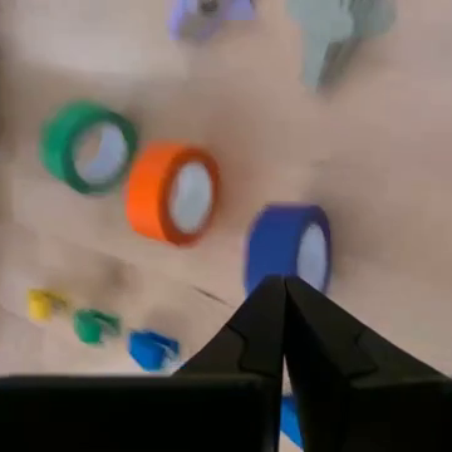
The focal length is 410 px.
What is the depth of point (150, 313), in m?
0.31
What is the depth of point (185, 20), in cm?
23.8
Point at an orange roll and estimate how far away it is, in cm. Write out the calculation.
Pixel: (172, 182)
Edges: (159, 240), (183, 145)
Size in pixels = √((183 − 159)² + (240 − 145)²) = 98 px
True size ≈ 5.5 cm
Distance from the camera = focal length × true size ÷ size in pixels = 410 × 5.5 ÷ 98 = 23.0 cm
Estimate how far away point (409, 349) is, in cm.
22.1
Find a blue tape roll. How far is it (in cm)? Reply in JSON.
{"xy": [290, 232], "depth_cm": 18.9}
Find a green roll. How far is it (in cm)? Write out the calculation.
Pixel: (83, 118)
Edges: (68, 183), (105, 108)
Size in pixels = √((105 − 68)² + (183 − 108)²) = 84 px
True size ≈ 5.4 cm
Distance from the camera = focal length × true size ÷ size in pixels = 410 × 5.4 ÷ 84 = 26.4 cm
